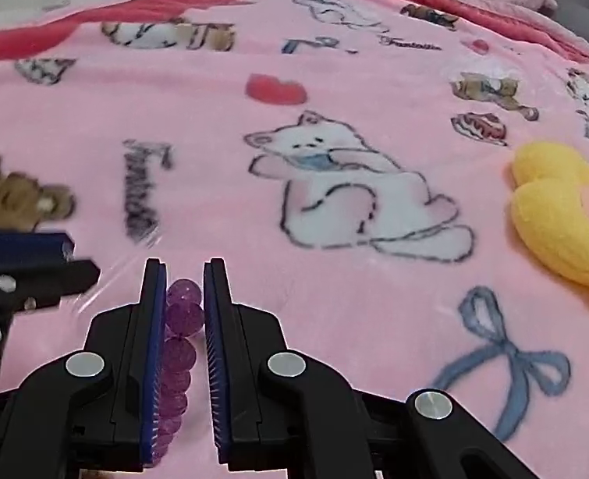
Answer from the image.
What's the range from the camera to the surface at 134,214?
About 15.1 in
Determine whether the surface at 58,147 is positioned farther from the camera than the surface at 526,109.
Nope
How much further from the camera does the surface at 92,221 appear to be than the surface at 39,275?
About 8.0 in
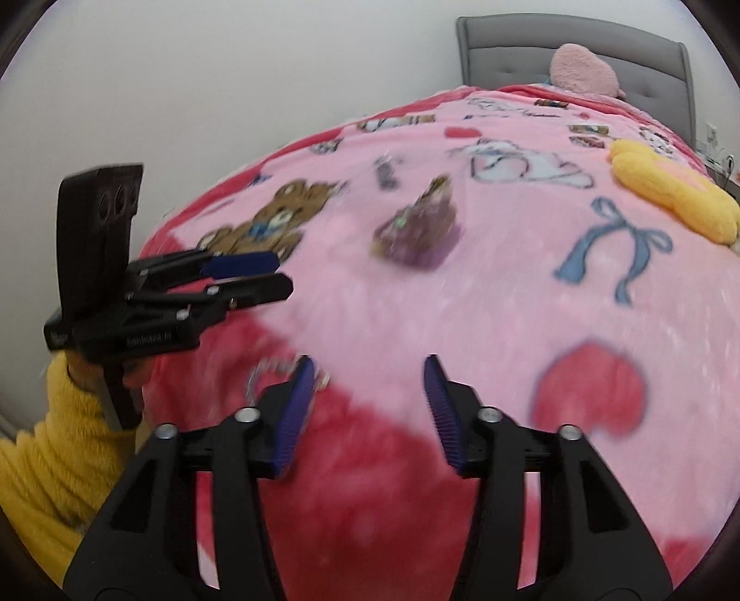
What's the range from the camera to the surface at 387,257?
About 10.0 in
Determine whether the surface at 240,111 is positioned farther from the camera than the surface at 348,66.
Nope
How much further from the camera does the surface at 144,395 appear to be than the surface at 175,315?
About 3.5 in
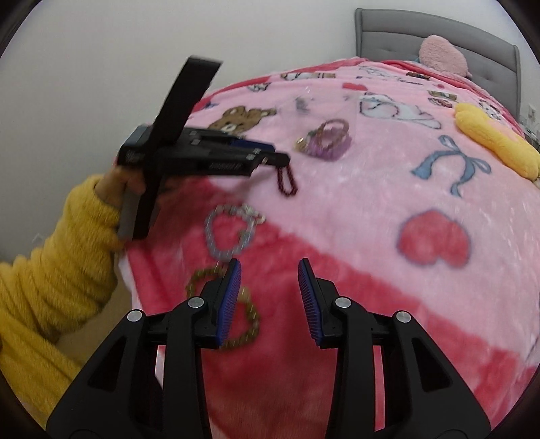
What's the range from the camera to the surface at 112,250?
About 8.0 in
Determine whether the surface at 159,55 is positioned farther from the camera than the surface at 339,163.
Yep
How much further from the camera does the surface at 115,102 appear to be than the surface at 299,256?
About 17.7 in
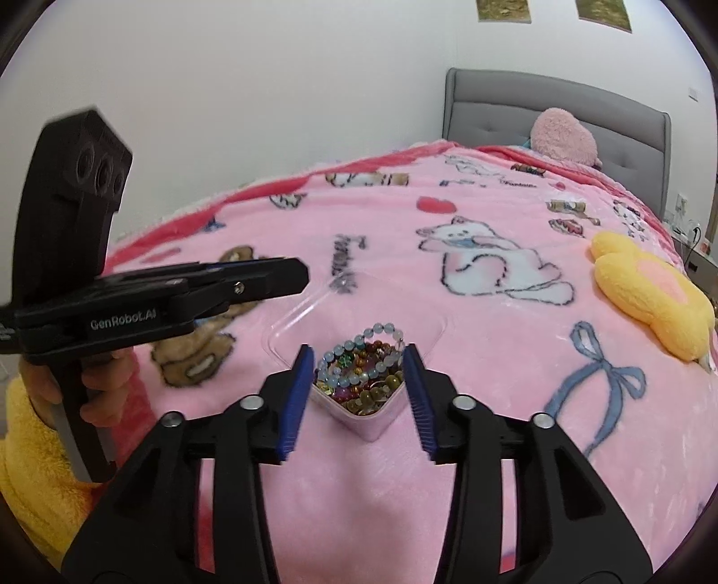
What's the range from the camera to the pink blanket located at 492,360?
About 8.6 in
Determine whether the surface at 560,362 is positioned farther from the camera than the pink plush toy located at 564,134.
Nope
